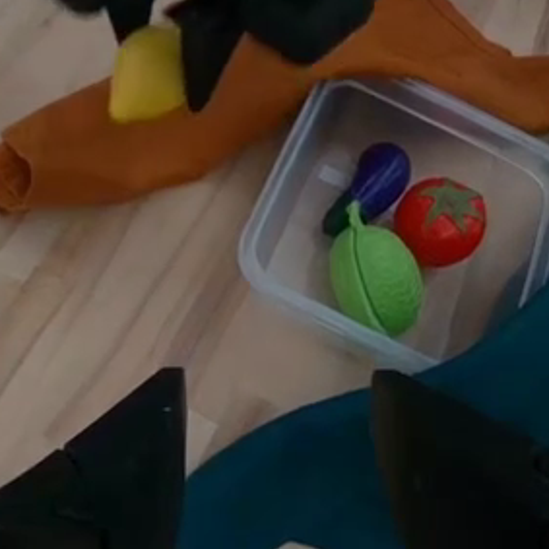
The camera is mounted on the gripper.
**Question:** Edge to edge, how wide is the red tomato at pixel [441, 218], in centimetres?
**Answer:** approximately 5.4 centimetres

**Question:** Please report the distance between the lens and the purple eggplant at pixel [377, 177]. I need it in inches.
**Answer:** approximately 15.6 inches

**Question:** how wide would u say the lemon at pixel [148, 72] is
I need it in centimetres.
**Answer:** approximately 3.5 centimetres

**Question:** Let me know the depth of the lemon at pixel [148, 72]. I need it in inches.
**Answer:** approximately 12.5 inches

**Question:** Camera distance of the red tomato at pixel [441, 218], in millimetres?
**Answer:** approximately 376 millimetres

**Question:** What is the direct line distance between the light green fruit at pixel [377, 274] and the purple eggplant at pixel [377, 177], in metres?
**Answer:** approximately 0.073 metres

